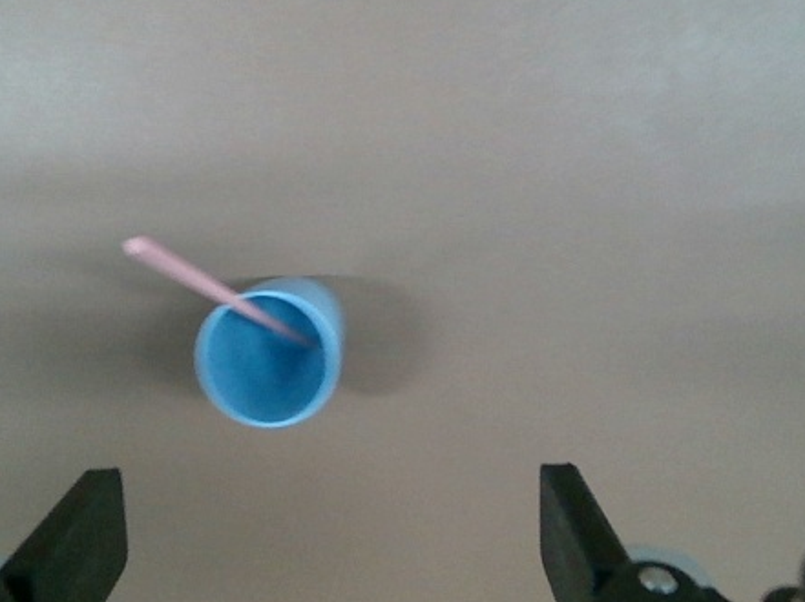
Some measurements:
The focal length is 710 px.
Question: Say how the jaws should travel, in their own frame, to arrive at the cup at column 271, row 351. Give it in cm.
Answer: Left by 6.3 cm, down by 7.3 cm, forward by 32.6 cm.

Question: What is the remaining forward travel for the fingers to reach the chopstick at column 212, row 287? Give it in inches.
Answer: Approx. 8.6 in.

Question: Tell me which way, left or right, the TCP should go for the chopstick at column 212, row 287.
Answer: Left.

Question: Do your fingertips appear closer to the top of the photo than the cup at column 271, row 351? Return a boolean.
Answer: False.

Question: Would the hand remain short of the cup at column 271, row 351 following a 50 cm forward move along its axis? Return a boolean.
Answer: False

